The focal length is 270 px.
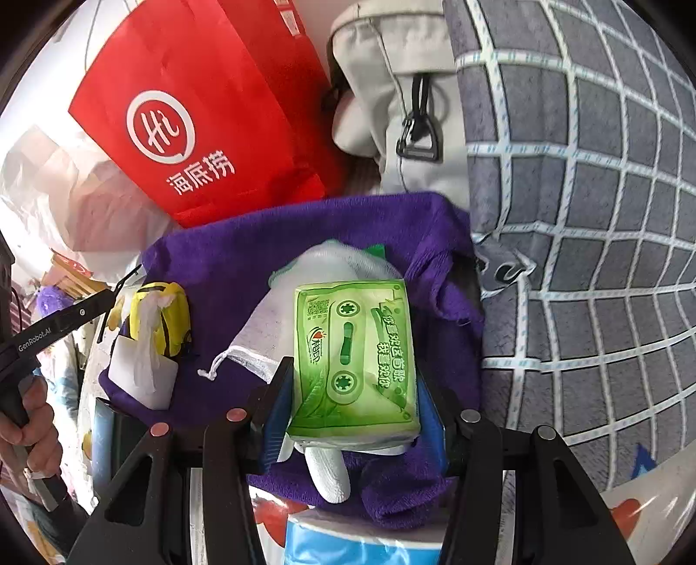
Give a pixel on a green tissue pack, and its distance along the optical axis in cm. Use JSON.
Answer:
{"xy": [353, 361], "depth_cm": 10.3}

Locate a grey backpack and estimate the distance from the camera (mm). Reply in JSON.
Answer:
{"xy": [400, 96], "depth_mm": 143}

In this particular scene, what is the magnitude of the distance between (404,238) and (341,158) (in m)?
0.120

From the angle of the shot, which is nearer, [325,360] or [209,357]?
[325,360]

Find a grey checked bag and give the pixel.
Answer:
[587,217]

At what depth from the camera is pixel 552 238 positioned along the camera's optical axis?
0.111 m

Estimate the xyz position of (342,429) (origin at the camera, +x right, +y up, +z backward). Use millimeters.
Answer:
(-4, -50, -91)

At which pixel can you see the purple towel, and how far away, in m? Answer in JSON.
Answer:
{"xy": [226, 261], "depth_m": 0.255}

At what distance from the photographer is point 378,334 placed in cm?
10.9

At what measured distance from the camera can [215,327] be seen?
0.736 feet

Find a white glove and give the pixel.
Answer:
(305, 278)

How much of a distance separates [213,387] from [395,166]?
22.9 cm

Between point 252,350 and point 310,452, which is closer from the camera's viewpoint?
point 310,452

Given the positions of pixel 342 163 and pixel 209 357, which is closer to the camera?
pixel 209 357

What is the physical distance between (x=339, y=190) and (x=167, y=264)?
231 millimetres

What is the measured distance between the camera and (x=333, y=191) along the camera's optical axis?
0.237m

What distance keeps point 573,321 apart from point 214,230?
0.318 meters

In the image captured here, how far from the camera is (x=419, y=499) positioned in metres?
0.089

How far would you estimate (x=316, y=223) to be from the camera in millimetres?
215

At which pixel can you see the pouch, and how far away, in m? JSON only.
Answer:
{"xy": [163, 317], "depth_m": 0.194}

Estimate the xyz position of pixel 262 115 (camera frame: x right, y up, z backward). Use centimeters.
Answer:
(-6.7, 13.2, -15.6)

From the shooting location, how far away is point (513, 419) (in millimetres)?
99

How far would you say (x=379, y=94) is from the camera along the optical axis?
0.149m
